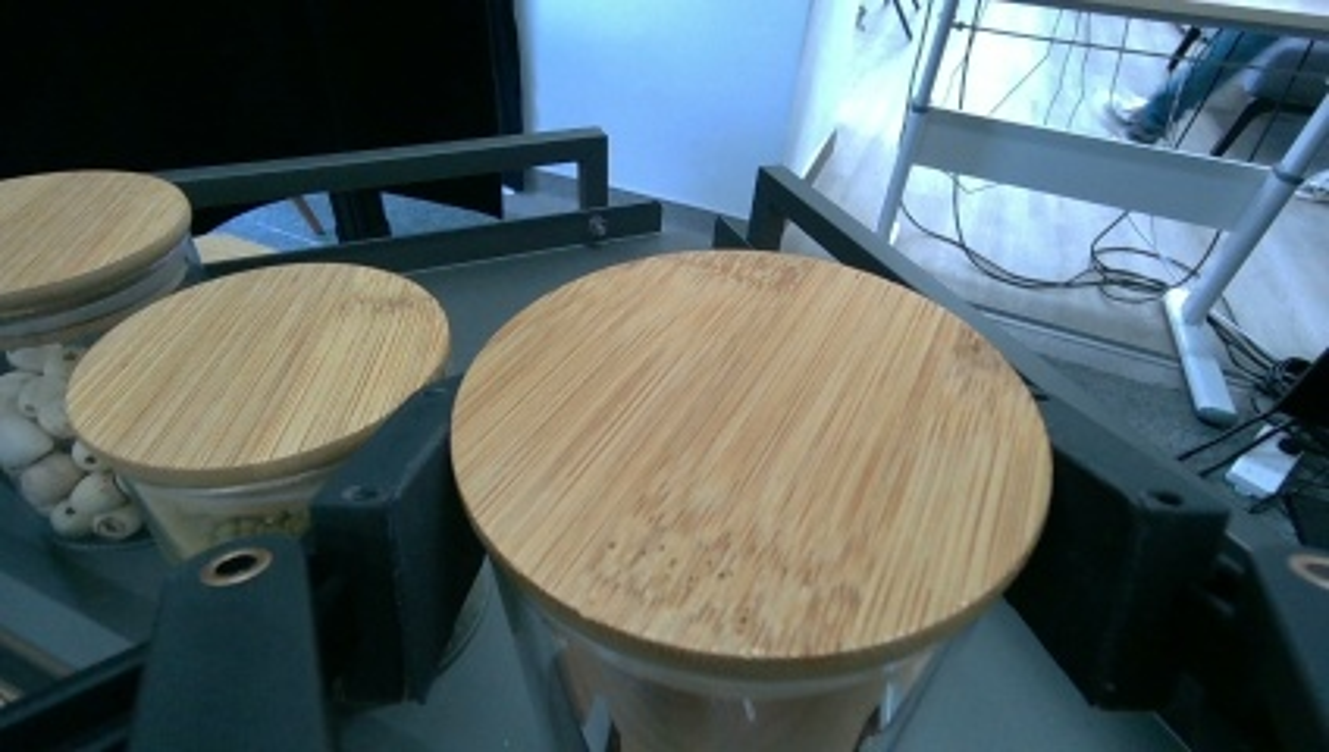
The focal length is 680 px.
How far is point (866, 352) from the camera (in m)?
0.07
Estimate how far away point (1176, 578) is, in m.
0.07
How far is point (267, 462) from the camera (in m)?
0.11
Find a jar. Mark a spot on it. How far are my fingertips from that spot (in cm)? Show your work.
Where the fingertips would meet: at (716, 414), depth ≈ 11.2 cm
Jar: at (753, 471), depth ≈ 6.0 cm
Ahead = object depth - fingertip depth = 6.0 - 11.2 = -5.2 cm
Right of the fingertips ≈ -0.1 cm
Down from the fingertips ≈ 0.2 cm
Distance = √(ahead² + right² + down²) = √((-5.2)² + (-0.1)² + 0.2²) = 5.2 cm
